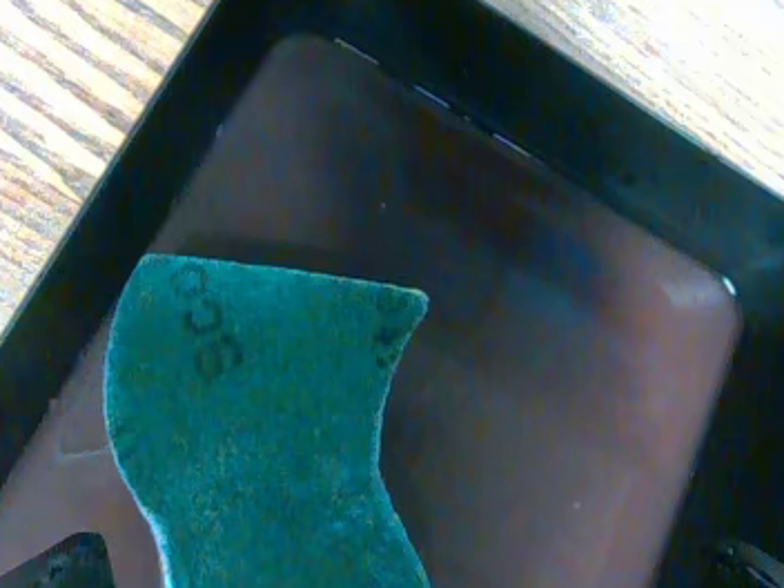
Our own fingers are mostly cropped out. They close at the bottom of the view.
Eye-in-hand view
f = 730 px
Looking down the gripper's axis, how far ahead of the tips is the green sponge at [275, 473]?
a: 6.0 cm
b: 12.8 cm
c: 4.1 cm
d: 8.8 cm
=> a
Please say if the green sponge at [275, 473] is on the left or right of the tool.
a: left
b: right
=> a
